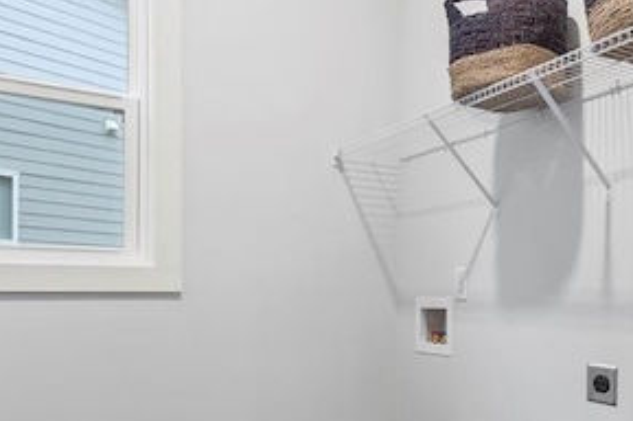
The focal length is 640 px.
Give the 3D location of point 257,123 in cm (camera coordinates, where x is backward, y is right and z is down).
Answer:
(-233, -18, -28)

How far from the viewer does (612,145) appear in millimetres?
1565

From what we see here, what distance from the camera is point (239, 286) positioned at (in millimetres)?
2229

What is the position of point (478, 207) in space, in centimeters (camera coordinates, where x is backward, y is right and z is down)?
(-203, 53, -1)

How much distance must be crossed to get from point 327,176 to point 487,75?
0.86 m

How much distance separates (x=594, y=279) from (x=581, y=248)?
10 cm

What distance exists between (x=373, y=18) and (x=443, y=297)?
1.10 m

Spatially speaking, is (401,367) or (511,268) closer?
(511,268)

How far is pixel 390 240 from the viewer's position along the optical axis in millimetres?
2464

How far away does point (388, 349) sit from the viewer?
2417 millimetres

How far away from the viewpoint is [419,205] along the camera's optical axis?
235cm

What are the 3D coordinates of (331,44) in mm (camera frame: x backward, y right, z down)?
(-2479, 78, -587)

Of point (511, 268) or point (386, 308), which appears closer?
point (511, 268)

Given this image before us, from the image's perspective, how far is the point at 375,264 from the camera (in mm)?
2439

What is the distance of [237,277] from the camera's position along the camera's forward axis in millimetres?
2231

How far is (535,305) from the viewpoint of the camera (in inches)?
69.1

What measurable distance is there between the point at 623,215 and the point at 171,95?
143cm

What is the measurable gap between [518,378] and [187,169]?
48.5 inches

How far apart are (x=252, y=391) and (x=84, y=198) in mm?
792

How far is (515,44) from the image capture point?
1626 mm
